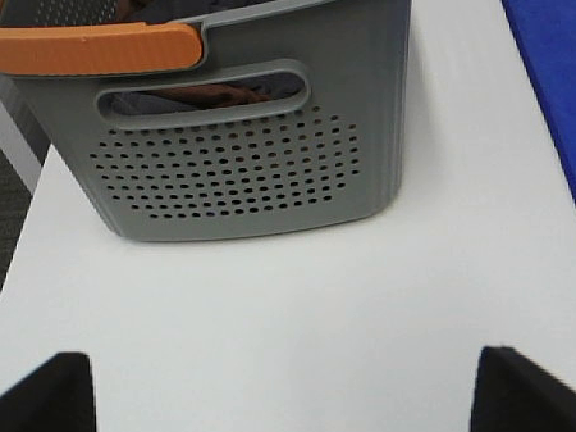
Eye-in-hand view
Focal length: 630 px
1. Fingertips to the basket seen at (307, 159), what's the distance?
29.4 cm
